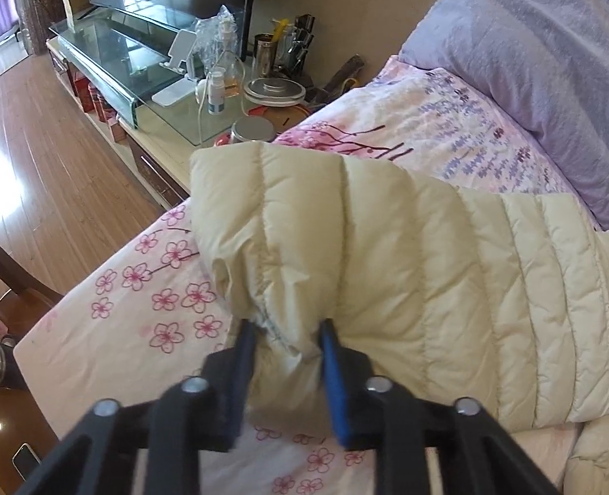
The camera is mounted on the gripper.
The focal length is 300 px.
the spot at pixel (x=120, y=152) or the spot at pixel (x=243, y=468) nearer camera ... The spot at pixel (x=243, y=468).
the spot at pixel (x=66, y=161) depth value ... 37.3 in.
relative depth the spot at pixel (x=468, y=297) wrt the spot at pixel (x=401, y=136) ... -2.9 in.
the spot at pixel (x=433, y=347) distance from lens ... 4.9 in.
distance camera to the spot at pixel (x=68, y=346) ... 4.1 in.
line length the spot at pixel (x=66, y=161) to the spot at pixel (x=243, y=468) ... 54.8 in.
